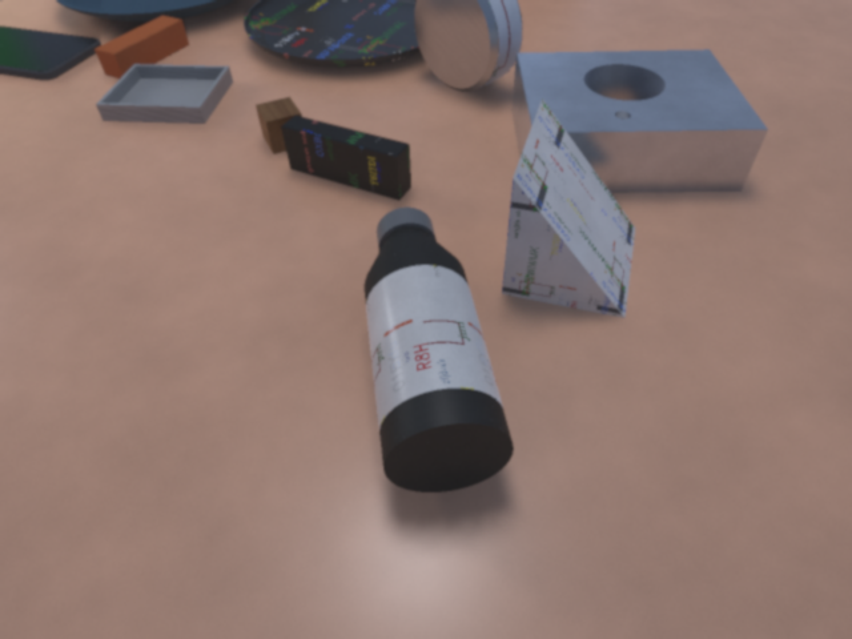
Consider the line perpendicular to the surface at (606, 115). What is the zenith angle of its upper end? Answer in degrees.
roughly 0°
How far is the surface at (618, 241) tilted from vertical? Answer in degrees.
roughly 41°
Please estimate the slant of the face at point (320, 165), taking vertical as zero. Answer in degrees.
roughly 0°
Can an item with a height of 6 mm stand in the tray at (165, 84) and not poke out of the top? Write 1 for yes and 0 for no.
1
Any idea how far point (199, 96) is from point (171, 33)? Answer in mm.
roughly 101 mm
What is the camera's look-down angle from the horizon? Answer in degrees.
roughly 47°
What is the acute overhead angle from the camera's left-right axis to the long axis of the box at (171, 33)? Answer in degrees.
roughly 62°
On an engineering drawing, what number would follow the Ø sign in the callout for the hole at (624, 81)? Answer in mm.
roughly 51 mm
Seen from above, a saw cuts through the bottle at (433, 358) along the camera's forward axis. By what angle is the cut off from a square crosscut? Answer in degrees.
roughly 82°
